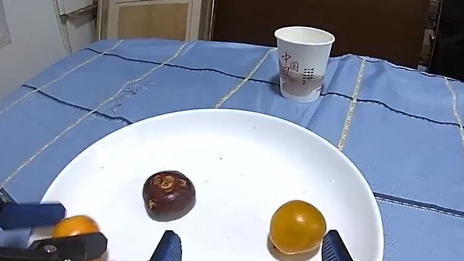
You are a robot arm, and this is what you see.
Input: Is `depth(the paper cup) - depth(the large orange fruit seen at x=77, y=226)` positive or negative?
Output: positive
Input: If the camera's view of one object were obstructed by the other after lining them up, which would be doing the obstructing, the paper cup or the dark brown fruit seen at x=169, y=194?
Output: the dark brown fruit
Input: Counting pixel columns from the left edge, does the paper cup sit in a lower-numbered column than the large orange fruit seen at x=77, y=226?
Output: no
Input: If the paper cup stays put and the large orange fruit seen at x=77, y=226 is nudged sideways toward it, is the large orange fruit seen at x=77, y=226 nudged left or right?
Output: right
